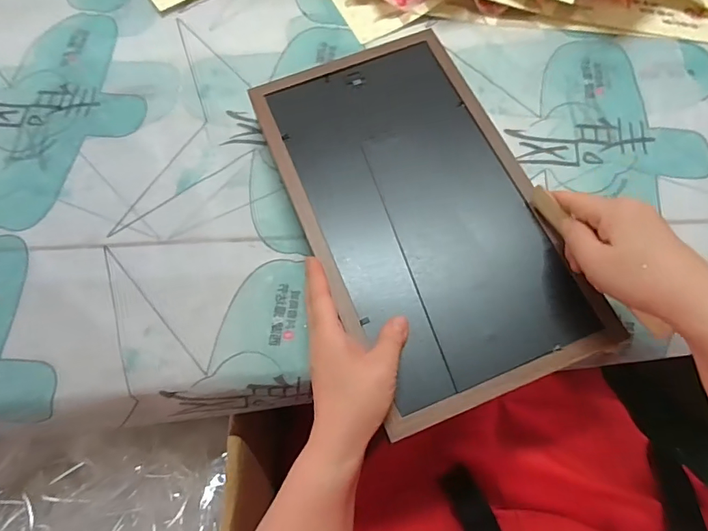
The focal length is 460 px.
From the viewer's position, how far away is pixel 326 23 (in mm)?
545

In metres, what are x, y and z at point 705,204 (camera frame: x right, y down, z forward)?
(0.337, -0.059, 0.441)

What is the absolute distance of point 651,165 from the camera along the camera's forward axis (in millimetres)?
459

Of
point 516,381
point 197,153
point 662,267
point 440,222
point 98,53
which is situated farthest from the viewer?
point 98,53

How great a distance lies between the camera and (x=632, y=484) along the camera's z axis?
406 mm

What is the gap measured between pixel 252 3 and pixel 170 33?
4.08 inches

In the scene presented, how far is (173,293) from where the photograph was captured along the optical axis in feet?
1.383

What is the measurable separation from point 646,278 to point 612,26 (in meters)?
0.385

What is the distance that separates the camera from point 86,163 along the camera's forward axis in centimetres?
48.3

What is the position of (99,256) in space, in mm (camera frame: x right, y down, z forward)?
(-244, -8, 440)

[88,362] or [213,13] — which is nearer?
[88,362]

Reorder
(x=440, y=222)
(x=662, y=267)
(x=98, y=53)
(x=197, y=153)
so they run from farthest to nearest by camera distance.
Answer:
(x=98, y=53)
(x=197, y=153)
(x=440, y=222)
(x=662, y=267)

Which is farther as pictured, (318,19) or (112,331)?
(318,19)

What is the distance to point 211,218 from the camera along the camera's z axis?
17.78 inches

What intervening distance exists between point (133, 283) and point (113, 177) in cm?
12.4

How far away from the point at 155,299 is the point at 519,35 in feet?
1.614

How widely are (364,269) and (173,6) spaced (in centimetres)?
42.9

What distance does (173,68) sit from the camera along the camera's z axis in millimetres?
522

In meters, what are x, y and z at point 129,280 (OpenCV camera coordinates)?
(-0.210, 0.014, 0.430)

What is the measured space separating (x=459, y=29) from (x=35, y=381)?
0.565 metres

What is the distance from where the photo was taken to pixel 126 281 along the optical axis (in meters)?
0.429

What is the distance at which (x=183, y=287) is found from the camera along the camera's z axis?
1.388 ft

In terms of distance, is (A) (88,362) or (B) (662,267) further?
(A) (88,362)
